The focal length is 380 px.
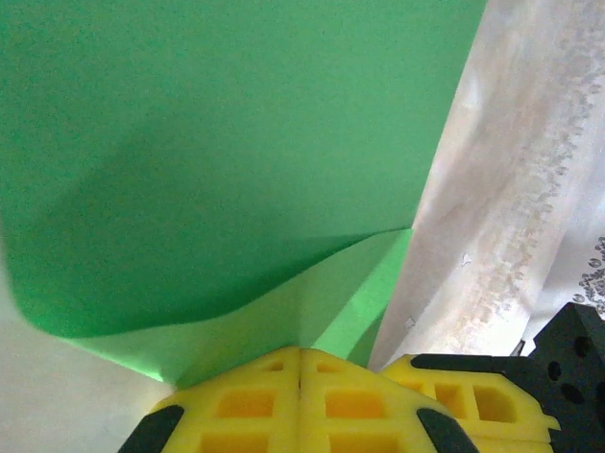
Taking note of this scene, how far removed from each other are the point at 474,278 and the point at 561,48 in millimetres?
121

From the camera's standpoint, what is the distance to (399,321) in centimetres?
14.3

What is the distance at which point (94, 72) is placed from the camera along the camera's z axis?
0.040 m

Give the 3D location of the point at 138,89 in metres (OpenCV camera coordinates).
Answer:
(-0.019, -0.016, 0.044)

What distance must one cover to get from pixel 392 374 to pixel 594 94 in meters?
0.313

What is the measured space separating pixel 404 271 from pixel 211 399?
8.3cm

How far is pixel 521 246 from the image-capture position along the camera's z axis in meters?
0.292

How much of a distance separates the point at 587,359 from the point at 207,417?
117 millimetres

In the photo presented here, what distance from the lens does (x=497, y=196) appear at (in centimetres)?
18.8

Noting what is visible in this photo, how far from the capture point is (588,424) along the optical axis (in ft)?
0.336

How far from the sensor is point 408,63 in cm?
8.1

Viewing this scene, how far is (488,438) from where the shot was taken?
0.322ft

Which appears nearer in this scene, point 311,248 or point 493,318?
point 311,248

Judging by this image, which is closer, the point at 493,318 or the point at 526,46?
the point at 526,46

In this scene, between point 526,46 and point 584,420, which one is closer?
point 584,420

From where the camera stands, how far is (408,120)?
0.293 feet

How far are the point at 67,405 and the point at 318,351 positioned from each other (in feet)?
0.165

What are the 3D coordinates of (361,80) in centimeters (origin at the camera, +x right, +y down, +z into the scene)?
(1.1, -2.8, 7.2)

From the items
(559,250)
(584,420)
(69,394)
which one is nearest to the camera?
(69,394)

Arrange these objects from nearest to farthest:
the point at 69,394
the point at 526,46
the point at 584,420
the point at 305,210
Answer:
the point at 69,394
the point at 305,210
the point at 584,420
the point at 526,46

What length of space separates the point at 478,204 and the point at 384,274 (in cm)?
8.2

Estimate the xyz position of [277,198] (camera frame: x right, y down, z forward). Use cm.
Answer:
(-0.5, -0.5, 6.8)

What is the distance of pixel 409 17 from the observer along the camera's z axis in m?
0.077
